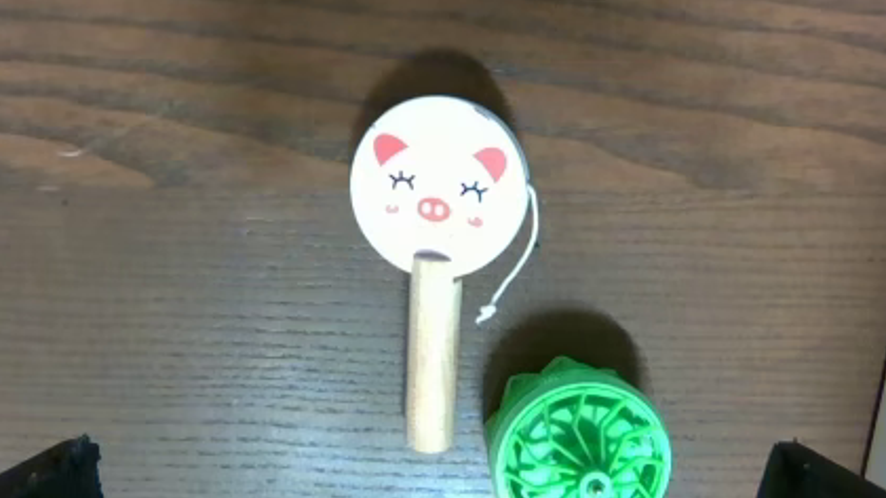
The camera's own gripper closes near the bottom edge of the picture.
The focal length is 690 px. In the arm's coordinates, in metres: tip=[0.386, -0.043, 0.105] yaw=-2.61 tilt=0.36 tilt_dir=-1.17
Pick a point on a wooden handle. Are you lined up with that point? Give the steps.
Wooden handle: pixel (437, 288)
Going straight down, the gripper lands at: (399, 309)
Error right in the image ≈ 0.011 m
Error up in the image ≈ 0.010 m
Image right, in the arm's axes = (cos(yaw), sin(yaw)) = (cos(-2.61), sin(-2.61)) = (-0.862, -0.507)
Image up, in the arm's axes = (-sin(yaw), cos(yaw)) = (0.507, -0.862)
Move = error right * image right + error up * image up = 0.011 * (-0.862, -0.507) + 0.010 * (0.507, -0.862) = (-0.004, -0.014) m
Target = tip + move = (0.386, -0.043) + (-0.004, -0.014) = (0.382, -0.057) m
Length of the move = sqrt((-0.004)^2 + (-0.014)^2) = 0.015 m
Lined up (within 0.02 m)? 0.015 < 0.02, so yes
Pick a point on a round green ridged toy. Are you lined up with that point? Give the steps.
Round green ridged toy: pixel (576, 437)
Going straight down, the gripper lands at: (399, 309)
Error right in the image ≈ 0.049 m
Error up in the image ≈ -0.031 m
Image right, in the arm's axes = (cos(yaw), sin(yaw)) = (cos(-2.61), sin(-2.61)) = (-0.862, -0.507)
Image up, in the arm's axes = (-sin(yaw), cos(yaw)) = (0.507, -0.862)
Move = error right * image right + error up * image up = 0.049 * (-0.862, -0.507) + (-0.031) * (0.507, -0.862) = (-0.058, 0.002) m
Target = tip + move = (0.386, -0.043) + (-0.058, 0.002) = (0.328, -0.041) m
Length of the move = sqrt((-0.058)^2 + 0.002^2) = 0.058 m
Lined up (within 0.02 m)? 0.058 >= 0.02, so no
